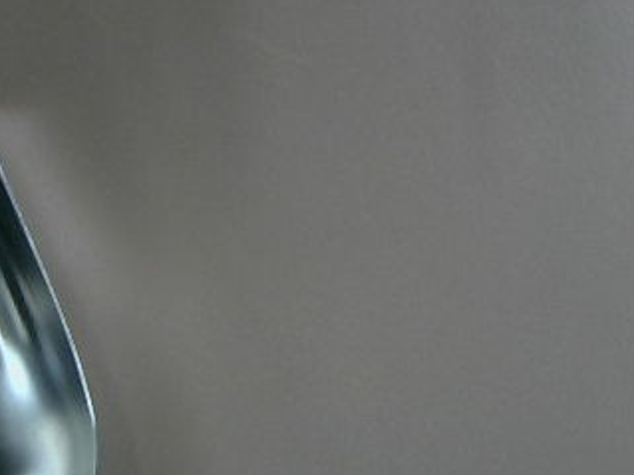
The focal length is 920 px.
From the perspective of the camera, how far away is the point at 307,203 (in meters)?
0.284

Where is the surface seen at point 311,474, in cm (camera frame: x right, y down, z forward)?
(-0.2, 7.5, 30.0)

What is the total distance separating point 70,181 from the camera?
280 millimetres

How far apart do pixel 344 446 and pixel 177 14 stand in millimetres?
145

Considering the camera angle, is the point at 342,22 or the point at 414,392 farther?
the point at 414,392

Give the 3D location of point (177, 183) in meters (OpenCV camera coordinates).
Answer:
(-0.043, -0.017, 0.281)

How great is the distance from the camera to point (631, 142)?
0.282 meters

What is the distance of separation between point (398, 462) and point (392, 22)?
13.9 cm

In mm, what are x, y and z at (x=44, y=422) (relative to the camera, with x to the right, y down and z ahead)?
(-77, 52, 266)

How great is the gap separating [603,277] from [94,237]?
6.26 inches

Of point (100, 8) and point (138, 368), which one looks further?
point (138, 368)

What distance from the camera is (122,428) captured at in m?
0.296

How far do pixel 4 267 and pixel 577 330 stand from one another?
0.175m

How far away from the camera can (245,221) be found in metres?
0.284

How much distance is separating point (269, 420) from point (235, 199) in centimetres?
7.1

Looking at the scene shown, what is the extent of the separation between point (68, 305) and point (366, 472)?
0.355 ft

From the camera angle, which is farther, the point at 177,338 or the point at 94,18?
the point at 177,338

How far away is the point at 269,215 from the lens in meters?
0.284

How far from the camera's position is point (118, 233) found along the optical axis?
0.931ft

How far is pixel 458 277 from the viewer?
0.289 m

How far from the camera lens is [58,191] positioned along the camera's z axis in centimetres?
28.1
